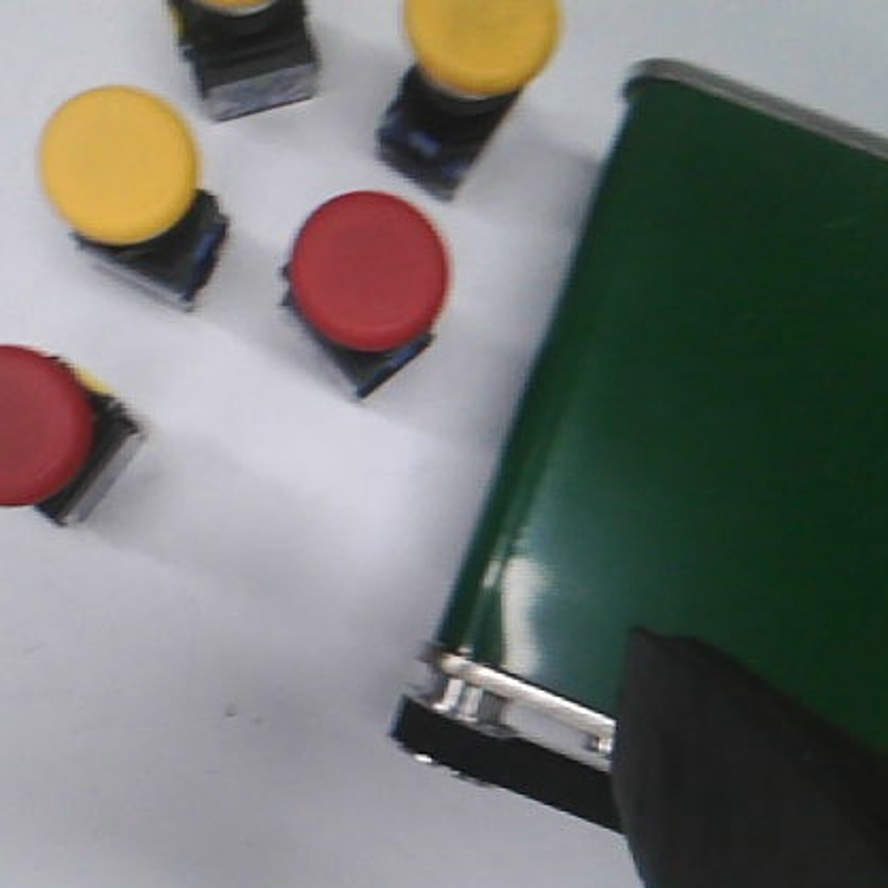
A string stretched from the yellow button at pixel [120, 149] to the red button at pixel [11, 413] would measure 67 mm.
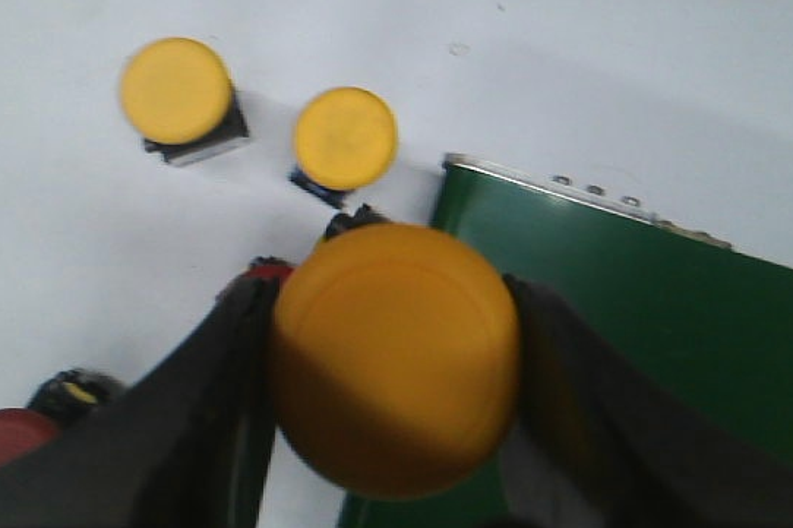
A string stretched from the yellow button at pixel [177, 87] to the red button at pixel [8, 433] would measure 124 mm.
